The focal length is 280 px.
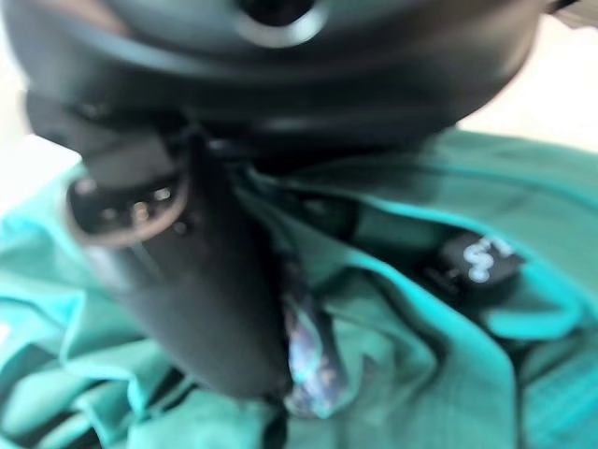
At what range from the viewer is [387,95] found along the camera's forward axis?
0.060 meters

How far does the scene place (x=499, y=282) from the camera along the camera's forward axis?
0.251ft

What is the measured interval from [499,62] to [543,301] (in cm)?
5.9

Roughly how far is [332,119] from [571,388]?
90 millimetres

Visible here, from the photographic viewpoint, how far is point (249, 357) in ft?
0.232

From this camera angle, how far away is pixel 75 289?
0.091 m

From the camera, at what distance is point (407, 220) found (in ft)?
0.268

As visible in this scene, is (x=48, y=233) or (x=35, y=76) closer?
(x=35, y=76)

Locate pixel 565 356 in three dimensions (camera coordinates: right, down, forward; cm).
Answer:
(7.2, 3.3, 7.5)

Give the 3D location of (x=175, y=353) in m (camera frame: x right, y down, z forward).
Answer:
(-0.030, 0.029, 0.069)

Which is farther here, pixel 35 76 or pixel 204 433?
pixel 204 433

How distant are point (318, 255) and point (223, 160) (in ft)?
0.135

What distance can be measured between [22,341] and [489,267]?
0.139m

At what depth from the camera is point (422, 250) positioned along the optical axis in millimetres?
90

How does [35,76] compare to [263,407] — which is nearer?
[35,76]

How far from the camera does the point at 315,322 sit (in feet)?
0.253

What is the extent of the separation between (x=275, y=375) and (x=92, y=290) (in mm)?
71

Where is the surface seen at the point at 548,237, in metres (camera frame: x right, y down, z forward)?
(0.053, 0.001, 0.060)

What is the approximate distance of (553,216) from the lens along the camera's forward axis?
0.201 feet

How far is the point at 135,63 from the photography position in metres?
0.051

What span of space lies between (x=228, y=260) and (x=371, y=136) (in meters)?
0.046
